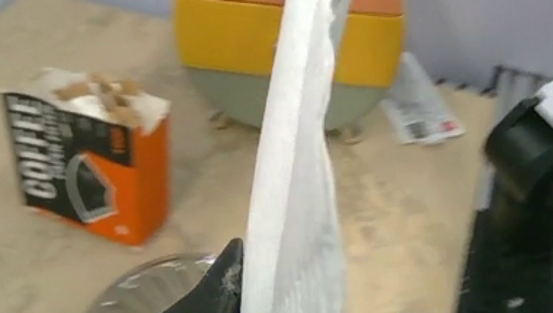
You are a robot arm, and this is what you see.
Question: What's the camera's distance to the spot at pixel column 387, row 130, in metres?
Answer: 0.730 m

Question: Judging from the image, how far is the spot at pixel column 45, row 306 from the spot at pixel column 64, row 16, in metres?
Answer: 0.497 m

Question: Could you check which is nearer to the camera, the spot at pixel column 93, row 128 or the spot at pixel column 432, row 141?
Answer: the spot at pixel column 93, row 128

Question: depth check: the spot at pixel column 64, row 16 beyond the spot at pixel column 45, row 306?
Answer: yes

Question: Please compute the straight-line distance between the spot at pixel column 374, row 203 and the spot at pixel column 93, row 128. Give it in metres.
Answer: 0.289 m

